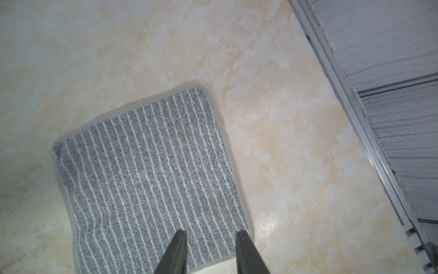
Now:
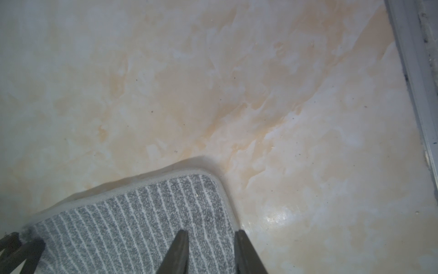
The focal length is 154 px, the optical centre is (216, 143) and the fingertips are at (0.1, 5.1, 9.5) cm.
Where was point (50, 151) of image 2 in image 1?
[87, 83]
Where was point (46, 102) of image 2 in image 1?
[90, 50]
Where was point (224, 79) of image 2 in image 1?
[207, 33]
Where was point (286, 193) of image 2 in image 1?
[250, 100]
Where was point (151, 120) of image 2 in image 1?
[162, 58]
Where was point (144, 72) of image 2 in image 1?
[159, 30]
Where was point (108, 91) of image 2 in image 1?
[134, 42]
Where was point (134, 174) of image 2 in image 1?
[149, 95]
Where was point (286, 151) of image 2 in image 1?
[247, 73]
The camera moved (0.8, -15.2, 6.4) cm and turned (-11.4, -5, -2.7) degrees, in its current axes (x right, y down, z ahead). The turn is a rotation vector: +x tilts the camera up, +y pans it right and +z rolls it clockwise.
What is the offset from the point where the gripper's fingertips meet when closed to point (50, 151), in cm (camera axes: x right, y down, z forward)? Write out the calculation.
Same point in image 1: (87, 83)
Lens distortion: small
With the camera's turn undone = (87, 83) rotated by (11.4, 5, 2.7) degrees = (100, 44)
Shift in y = 44 - 151 = -107 px
Pixels from centre = 44 - 143 = -99 px
Depth = (focal length * move down - pixels from centre * move ahead) / shift = (154 * (-15.2) - (-99) * 6.4) / (-107) = (-2340.8 - (-633.6)) / (-107) = -1707.2 / (-107) = 16.0 cm
Right of the camera = (x - centre x) * depth / focal length = (50 - 216) * 16.0 / 154 = -17.2 cm
Down from the camera = (y - centre y) * depth / focal length = (151 - 143) * 16.0 / 154 = 0.8 cm
From the fingertips = (right, down, depth) - fingertips = (-17.2, 0.8, 16.0) - (0.1, 5.1, 9.5) = (-17.3, -4.3, 6.5) cm
Between the fingers? no
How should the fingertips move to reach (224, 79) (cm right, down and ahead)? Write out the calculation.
Same point in image 1: (207, 33)
Lens distortion: small, but non-square pixels can throw off triangulation
Depth by eye ≈ 14.0 cm
Right of the camera ≈ 0.7 cm
Down from the camera ≈ -5.4 cm
From the fingertips = (right, down, depth) - fingertips = (0.7, -5.4, 14.0) - (0.1, 5.1, 9.5) = (0.6, -10.5, 4.5) cm
Between the fingers? no
